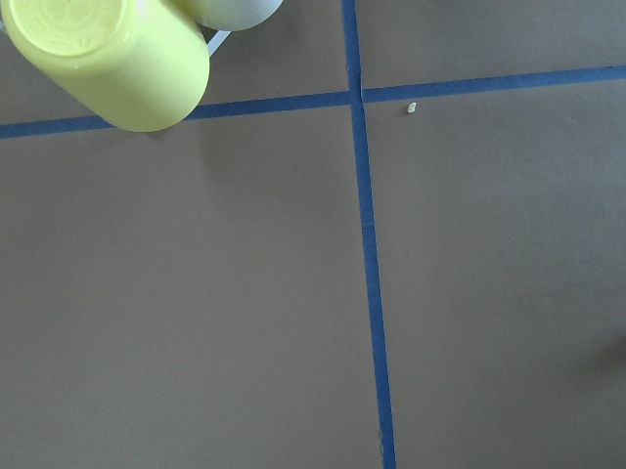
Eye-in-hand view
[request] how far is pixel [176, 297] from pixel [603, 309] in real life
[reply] 31.8cm
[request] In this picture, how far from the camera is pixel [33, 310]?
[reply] 33.9cm
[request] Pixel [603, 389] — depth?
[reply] 34.2cm
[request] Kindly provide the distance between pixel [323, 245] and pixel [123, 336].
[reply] 16.4cm
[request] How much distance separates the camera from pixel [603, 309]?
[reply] 33.9cm
